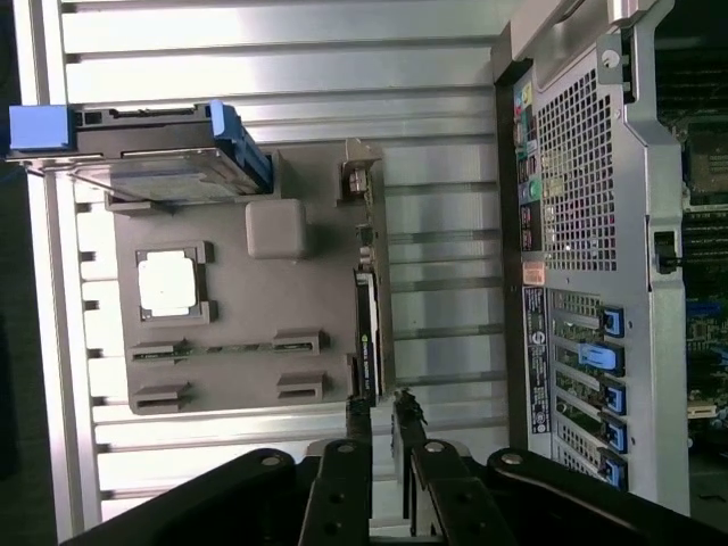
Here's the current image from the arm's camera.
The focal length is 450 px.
What distance is the gpu at [366, 324] from the camera at (centimeters)? Just the number.
29.1
What distance is the surface at [389, 259] from the camera at (centimeters)? Just the number.
37.1
What distance is the surface at [666, 284] from the camera at (centimeters)? Just the number.
20.6
What distance is the tray at [307, 296] from the camera at (centimeters)? Just the number.
36.5
What distance is the surface at [149, 100] from the camera at (centimeters)? Just the number.
36.3
What distance is the surface at [185, 513] from the camera at (centimeters)? Just the number.
8.0
What is the distance between the camera and the surface at [504, 369] (centimeters)? Just the number.
37.4
Is the surface at [276, 104] at less than 30 centimetres from the camera?
no
